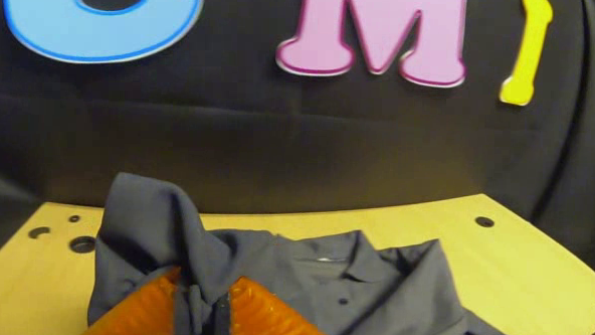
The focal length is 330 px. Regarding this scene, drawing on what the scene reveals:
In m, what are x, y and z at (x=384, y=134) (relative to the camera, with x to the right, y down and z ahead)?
(0.157, -0.062, 0.558)

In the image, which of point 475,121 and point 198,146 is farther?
point 475,121

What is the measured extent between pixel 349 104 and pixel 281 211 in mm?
274

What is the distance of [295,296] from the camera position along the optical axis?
42.9 cm

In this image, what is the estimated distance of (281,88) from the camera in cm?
46.0

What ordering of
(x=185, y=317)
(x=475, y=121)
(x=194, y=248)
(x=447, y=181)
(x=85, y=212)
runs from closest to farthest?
1. (x=185, y=317)
2. (x=194, y=248)
3. (x=85, y=212)
4. (x=475, y=121)
5. (x=447, y=181)

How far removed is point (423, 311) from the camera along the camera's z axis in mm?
389

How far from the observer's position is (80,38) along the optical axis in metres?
0.32

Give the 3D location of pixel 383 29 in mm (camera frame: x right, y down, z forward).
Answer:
(144, -227, 441)

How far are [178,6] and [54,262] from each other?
0.48 meters

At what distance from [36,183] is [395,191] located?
0.73 m

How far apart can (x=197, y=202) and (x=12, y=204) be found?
1.321 ft

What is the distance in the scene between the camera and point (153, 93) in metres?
0.41

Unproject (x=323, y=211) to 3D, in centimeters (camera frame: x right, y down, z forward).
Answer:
(5.6, 10.3, 66.4)

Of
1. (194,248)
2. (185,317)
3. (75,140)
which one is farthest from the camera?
(75,140)

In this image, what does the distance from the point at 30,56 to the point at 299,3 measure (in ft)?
1.32

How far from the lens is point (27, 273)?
336 millimetres

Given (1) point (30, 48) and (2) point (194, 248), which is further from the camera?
(1) point (30, 48)

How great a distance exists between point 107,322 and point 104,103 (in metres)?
0.42

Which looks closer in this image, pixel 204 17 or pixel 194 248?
pixel 194 248

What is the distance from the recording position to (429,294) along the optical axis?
16.48 inches

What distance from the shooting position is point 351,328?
0.38 m

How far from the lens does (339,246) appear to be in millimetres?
548
